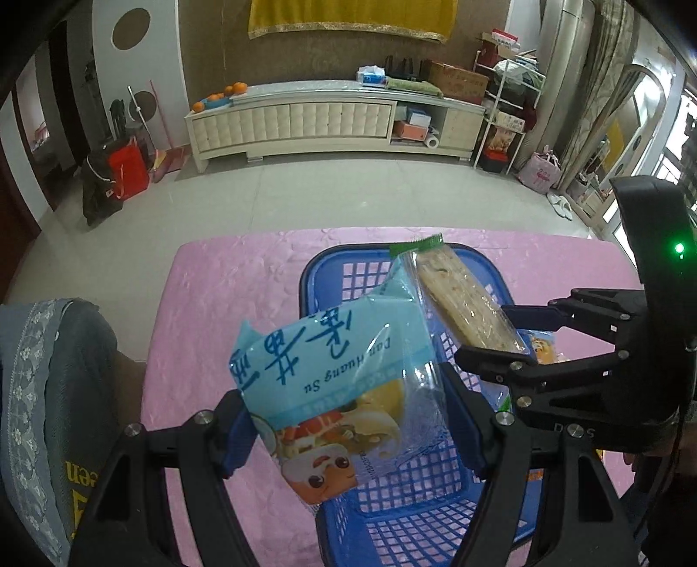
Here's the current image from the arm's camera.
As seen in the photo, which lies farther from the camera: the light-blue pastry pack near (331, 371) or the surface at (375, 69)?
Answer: The surface at (375, 69).
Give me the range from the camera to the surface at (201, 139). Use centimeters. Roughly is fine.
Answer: Approx. 107 centimeters.
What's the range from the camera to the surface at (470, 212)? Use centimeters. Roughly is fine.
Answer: Approx. 118 centimeters.
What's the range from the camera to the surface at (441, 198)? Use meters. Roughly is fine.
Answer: Approx. 1.20 meters.
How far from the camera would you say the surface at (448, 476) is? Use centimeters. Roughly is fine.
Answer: Approx. 22 centimeters.
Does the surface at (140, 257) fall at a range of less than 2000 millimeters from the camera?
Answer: Yes.
